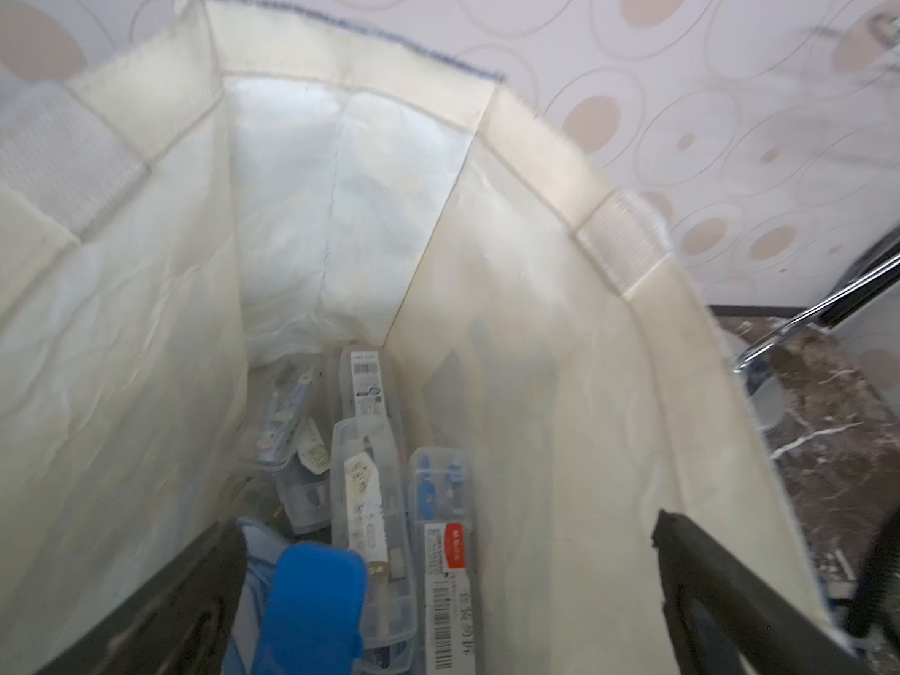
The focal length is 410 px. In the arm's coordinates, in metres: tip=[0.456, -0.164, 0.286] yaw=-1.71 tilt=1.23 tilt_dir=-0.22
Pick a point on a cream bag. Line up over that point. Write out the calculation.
Cream bag: at (280, 187)
Spot straight below the gripper: (379, 642)
Offset right in the image ≈ -0.090 m
Offset up in the image ≈ 0.184 m
Image right, in the arm's axes = (cos(yaw), sin(yaw)) = (cos(-1.71), sin(-1.71)) = (-0.139, -0.990)
Image up, in the arm's axes = (-sin(yaw), cos(yaw)) = (0.990, -0.139)
Move = offset right * image right + offset up * image up = -0.090 * (-0.139, -0.990) + 0.184 * (0.990, -0.139) = (0.195, 0.064) m
New position = tip + move = (0.456, -0.164) + (0.195, 0.064) = (0.651, -0.100) m
Length of the move = sqrt(0.195^2 + 0.064^2) = 0.205 m
Already lined up (within 0.02 m)? 0.205 >= 0.02, so no
